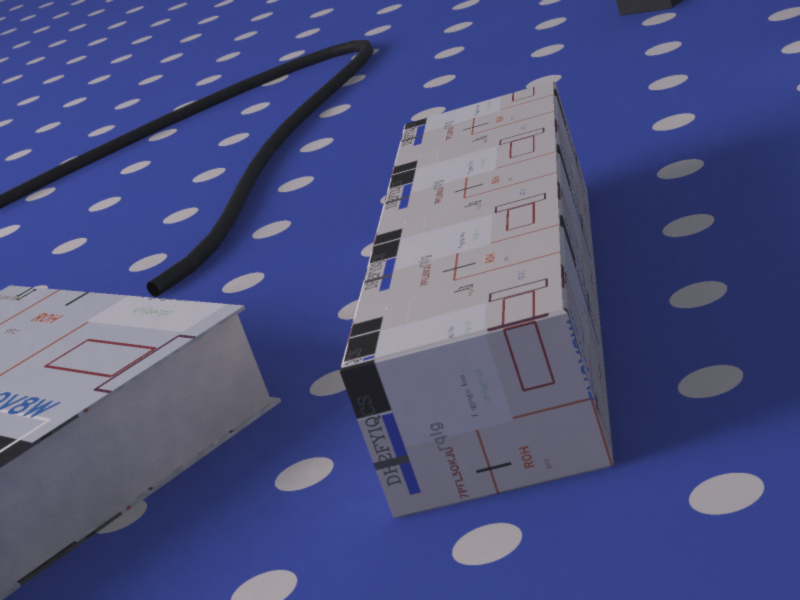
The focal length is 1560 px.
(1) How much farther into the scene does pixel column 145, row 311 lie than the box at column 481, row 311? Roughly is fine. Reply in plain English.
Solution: The distance from the camera to pixel column 145, row 311 minus the distance to the box at column 481, row 311 comes out to 10 centimetres.
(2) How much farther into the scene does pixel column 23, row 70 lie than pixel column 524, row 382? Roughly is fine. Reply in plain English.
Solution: The distance from the camera to pixel column 23, row 70 minus the distance to pixel column 524, row 382 comes out to 79 centimetres.
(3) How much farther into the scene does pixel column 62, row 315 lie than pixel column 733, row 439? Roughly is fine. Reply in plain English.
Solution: The distance from the camera to pixel column 62, row 315 minus the distance to pixel column 733, row 439 comes out to 13 centimetres.
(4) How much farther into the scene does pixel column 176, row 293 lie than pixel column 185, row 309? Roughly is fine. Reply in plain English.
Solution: The distance from the camera to pixel column 176, row 293 minus the distance to pixel column 185, row 309 comes out to 11 centimetres.
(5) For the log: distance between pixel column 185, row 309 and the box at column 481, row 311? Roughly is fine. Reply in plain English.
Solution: Measured point to point, pixel column 185, row 309 and the box at column 481, row 311 are 12 centimetres apart.
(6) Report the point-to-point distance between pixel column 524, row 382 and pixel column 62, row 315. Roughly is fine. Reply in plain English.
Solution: The real-world distance between pixel column 524, row 382 and pixel column 62, row 315 is approximately 18 centimetres.
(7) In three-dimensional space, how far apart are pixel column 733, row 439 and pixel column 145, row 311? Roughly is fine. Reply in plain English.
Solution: The distance from pixel column 733, row 439 to pixel column 145, row 311 is 18 centimetres.
